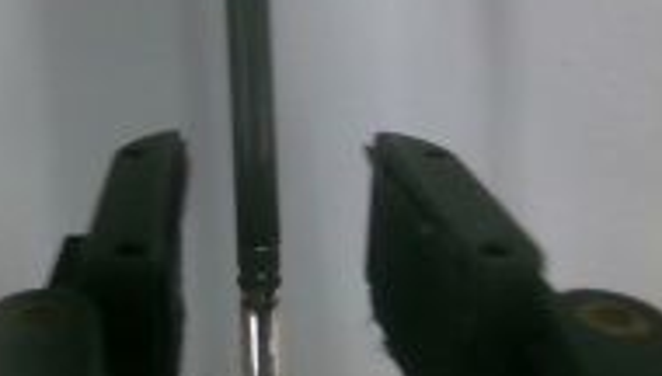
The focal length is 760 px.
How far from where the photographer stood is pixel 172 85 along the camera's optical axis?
0.544 feet

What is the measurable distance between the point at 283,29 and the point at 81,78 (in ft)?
0.155

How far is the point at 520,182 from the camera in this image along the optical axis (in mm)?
168

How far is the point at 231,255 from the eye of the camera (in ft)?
0.554

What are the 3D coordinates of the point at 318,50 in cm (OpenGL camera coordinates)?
(-0.3, 3.0, -16.6)

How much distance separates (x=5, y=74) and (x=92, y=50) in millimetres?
22

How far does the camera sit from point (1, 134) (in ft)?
0.546

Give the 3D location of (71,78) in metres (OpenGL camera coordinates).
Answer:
(-0.059, 0.025, -0.166)

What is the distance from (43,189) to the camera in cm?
16.7

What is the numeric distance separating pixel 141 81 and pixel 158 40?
10 mm

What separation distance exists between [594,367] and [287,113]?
11.0 centimetres

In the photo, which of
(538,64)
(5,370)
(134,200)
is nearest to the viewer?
(5,370)

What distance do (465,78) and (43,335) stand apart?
0.120m

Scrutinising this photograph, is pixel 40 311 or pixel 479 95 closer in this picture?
pixel 40 311

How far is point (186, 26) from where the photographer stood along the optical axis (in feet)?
0.541

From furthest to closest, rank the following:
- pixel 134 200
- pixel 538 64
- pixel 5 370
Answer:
pixel 538 64, pixel 134 200, pixel 5 370

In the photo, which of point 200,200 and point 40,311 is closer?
point 40,311

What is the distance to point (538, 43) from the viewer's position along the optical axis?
0.166 metres

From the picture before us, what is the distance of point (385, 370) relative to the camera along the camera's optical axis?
6.73 inches

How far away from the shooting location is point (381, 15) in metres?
0.165

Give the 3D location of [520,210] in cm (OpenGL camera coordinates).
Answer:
(3.9, -0.5, -16.9)

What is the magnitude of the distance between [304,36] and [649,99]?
72 mm

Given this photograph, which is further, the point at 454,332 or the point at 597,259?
the point at 597,259
